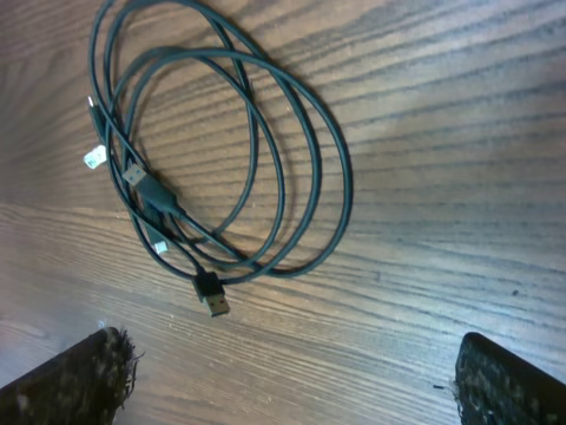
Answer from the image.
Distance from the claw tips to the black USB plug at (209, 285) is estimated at 0.160 metres.
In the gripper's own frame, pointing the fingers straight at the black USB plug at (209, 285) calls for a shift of 0.058 metres left and 0.074 metres down.
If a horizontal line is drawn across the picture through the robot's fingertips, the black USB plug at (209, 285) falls above it.
